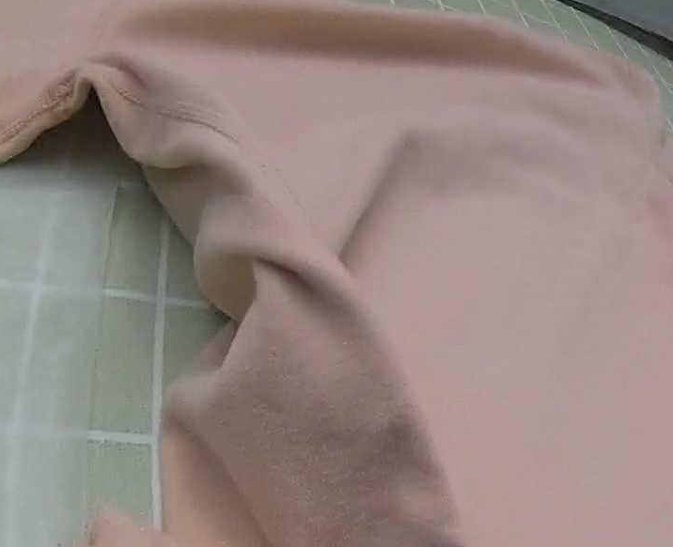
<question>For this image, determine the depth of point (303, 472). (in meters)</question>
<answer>0.148 meters.</answer>
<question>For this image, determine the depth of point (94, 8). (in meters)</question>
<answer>0.261 meters.</answer>
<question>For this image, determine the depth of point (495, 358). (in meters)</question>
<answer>0.218 meters.</answer>
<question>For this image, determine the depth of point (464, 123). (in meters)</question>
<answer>0.294 meters.</answer>
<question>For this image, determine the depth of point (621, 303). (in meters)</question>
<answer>0.264 meters.</answer>
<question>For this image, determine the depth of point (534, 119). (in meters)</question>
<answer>0.328 meters.</answer>
